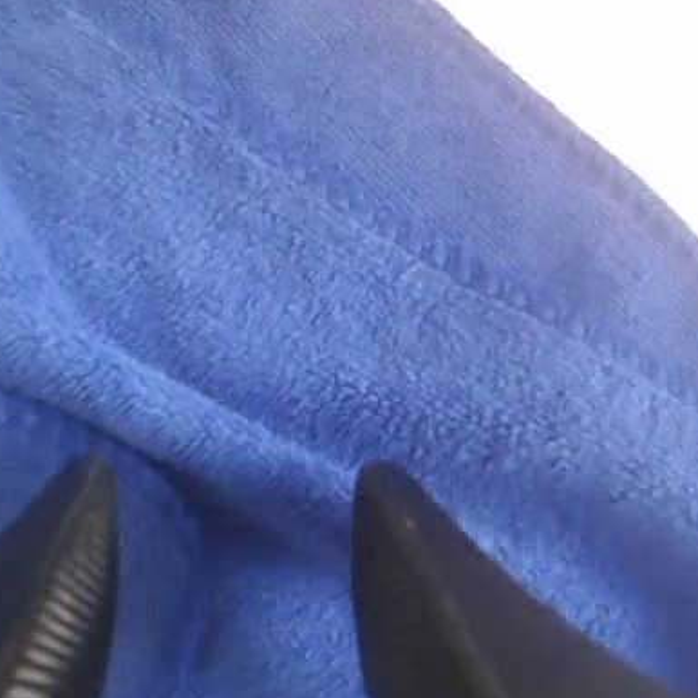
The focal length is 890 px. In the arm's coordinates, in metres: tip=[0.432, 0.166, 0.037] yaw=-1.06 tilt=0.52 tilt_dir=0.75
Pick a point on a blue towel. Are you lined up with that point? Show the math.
Blue towel: pixel (143, 179)
Going straight down, the gripper lands at: (232, 520)
Offset right in the picture: about -0.015 m
Offset up in the picture: about 0.051 m
Picture right, in the arm's axes = (cos(yaw), sin(yaw)) = (cos(-1.06), sin(-1.06)) = (0.489, -0.872)
Picture up, in the arm's axes = (-sin(yaw), cos(yaw)) = (0.872, 0.489)
Move = offset right * picture right + offset up * picture up = -0.015 * (0.489, -0.872) + 0.051 * (0.872, 0.489) = (0.037, 0.038) m
Target = tip + move = (0.432, 0.166) + (0.037, 0.038) = (0.469, 0.204) m
Distance to move = sqrt(0.037^2 + 0.038^2) = 0.053 m
Lined up (within 0.02 m)? 0.053 >= 0.02, so no
